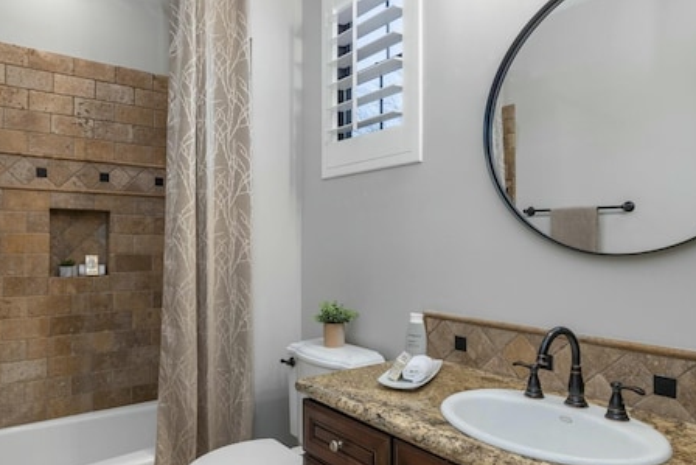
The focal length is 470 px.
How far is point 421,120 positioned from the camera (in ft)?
5.79

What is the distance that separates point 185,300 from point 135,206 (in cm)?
107

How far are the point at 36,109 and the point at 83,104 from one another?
0.76 ft

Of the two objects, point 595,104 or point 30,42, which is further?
point 30,42

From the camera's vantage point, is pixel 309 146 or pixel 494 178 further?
pixel 309 146

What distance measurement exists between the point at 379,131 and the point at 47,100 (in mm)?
1823

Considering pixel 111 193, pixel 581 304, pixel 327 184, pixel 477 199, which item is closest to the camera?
pixel 581 304

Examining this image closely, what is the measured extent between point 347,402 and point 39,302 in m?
2.03

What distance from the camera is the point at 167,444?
191cm

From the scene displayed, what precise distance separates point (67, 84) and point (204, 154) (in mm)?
1125

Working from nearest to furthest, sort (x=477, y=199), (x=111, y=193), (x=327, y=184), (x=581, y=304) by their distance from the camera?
(x=581, y=304) < (x=477, y=199) < (x=327, y=184) < (x=111, y=193)

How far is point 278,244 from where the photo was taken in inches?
91.0

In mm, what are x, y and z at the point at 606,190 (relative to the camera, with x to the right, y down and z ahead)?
(678, -108, 1297)

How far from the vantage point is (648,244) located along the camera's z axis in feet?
3.94

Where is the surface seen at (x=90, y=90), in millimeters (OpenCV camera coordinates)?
(-1438, -786, 2579)

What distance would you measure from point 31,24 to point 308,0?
1468 mm

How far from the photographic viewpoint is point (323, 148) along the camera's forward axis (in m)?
2.21

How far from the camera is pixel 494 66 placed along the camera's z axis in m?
1.57

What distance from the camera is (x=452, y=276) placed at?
5.42 ft

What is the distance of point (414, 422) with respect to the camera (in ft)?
3.49

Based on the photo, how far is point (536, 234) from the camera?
55.8 inches

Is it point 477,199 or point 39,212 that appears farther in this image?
point 39,212

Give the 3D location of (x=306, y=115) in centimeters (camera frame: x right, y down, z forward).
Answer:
(-21, -57, 234)
